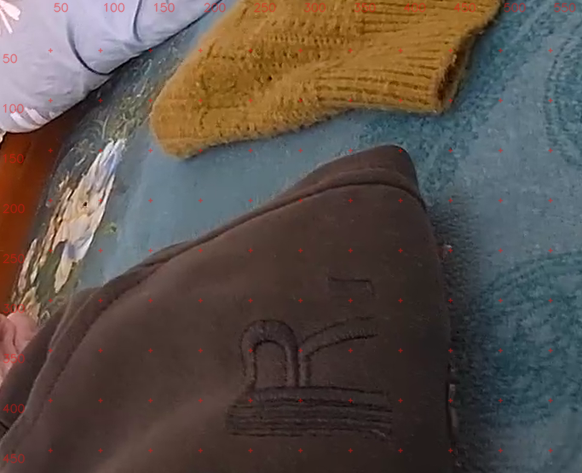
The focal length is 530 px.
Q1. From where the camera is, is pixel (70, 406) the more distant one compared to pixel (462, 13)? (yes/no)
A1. No

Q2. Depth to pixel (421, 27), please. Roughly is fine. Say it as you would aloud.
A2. Twenty-one centimetres

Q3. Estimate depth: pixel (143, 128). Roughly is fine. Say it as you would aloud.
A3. Fifty-five centimetres

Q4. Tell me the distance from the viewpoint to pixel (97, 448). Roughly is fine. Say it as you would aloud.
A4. Fourteen centimetres

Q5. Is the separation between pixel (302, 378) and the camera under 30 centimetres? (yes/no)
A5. Yes

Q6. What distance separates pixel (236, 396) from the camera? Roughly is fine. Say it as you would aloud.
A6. Twelve centimetres

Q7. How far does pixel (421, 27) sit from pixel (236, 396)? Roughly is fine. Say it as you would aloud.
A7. Seventeen centimetres

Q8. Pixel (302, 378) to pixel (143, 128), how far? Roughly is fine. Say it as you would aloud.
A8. Forty-eight centimetres

